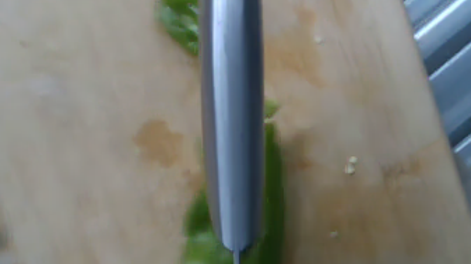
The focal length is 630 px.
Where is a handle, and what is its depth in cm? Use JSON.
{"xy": [232, 56], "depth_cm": 14.7}
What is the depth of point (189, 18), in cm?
31.1
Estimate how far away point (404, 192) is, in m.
0.33
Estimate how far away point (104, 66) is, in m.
0.33
